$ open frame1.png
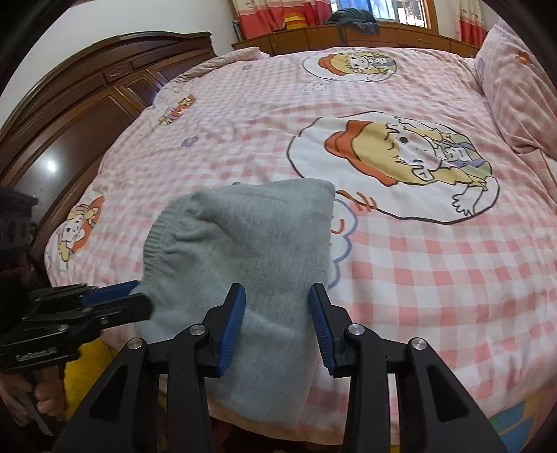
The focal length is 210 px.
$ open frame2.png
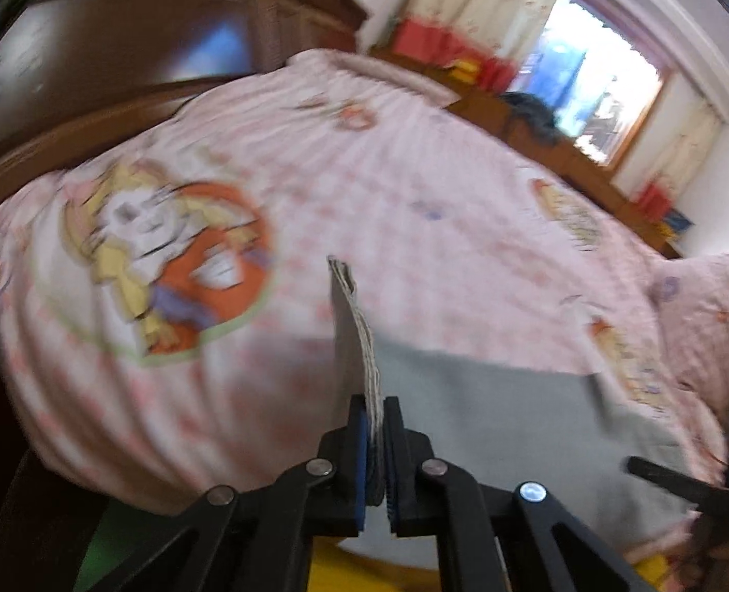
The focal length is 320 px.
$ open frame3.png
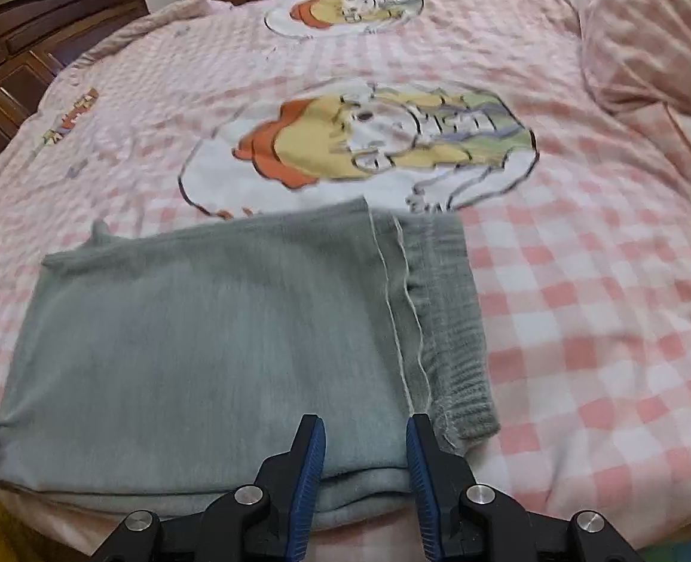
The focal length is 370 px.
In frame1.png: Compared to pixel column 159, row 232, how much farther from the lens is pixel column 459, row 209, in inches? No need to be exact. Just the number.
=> 1
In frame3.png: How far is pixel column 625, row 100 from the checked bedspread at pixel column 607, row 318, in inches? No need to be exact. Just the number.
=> 12
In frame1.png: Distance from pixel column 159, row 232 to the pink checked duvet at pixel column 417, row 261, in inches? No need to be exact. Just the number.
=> 8
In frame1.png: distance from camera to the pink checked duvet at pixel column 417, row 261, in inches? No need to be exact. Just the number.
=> 6
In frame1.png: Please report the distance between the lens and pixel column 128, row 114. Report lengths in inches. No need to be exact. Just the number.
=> 26
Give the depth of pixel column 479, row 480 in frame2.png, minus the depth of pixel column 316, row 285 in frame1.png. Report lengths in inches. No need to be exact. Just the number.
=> 3
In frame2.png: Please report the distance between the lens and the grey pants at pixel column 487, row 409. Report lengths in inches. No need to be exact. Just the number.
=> 9
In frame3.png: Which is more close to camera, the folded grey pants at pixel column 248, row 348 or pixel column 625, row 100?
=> folded grey pants at pixel column 248, row 348
